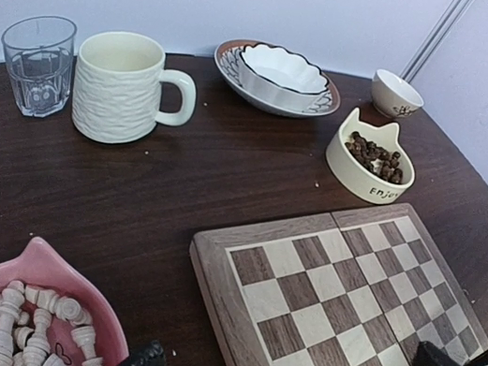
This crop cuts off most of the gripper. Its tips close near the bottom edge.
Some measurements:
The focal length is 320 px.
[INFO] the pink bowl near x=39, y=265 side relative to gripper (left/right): left
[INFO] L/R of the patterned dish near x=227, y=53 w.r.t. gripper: left
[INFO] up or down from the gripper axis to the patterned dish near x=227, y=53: up
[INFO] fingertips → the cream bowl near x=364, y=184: 32 cm
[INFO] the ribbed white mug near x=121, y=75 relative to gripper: 15 cm to the left, then 9 cm up, then 20 cm forward
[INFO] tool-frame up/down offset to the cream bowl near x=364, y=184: 6 cm down
